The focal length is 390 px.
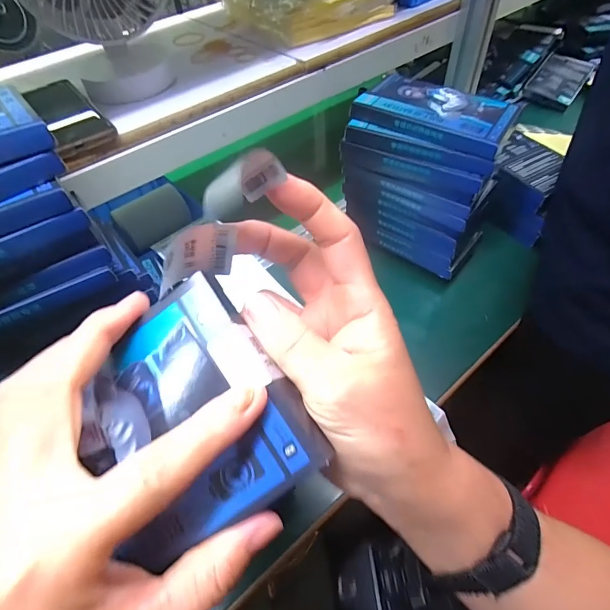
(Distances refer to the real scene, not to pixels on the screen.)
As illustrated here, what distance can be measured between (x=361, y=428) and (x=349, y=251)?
0.250 feet

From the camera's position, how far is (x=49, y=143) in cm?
25.8

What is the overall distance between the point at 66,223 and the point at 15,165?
4.5 cm

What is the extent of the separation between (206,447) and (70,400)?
0.176 ft

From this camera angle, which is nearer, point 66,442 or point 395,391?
point 66,442

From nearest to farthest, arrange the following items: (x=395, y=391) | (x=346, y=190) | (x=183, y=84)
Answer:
1. (x=395, y=391)
2. (x=183, y=84)
3. (x=346, y=190)

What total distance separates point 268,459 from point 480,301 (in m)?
0.442

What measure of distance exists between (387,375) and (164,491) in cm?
9.4

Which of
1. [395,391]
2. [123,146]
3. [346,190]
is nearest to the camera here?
[395,391]

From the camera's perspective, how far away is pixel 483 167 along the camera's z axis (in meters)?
0.401

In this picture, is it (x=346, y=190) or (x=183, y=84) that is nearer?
(x=183, y=84)

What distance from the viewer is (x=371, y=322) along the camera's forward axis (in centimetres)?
17.4

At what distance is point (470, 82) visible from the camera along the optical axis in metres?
0.630

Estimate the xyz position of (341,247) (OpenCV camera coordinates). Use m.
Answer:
(0.017, -0.026, 0.178)

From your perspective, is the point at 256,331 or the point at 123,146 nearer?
the point at 256,331

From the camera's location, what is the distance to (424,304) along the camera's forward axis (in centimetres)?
56.2

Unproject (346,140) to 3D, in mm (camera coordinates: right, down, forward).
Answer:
(48, -191, 456)

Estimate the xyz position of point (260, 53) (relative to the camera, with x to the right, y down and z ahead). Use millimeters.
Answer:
(-55, -313, 489)

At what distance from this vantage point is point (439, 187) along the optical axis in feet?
1.432

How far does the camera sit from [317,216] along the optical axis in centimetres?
17.6

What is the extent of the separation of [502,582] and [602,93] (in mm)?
367

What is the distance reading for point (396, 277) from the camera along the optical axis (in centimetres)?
58.1

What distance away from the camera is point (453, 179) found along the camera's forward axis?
1.382ft
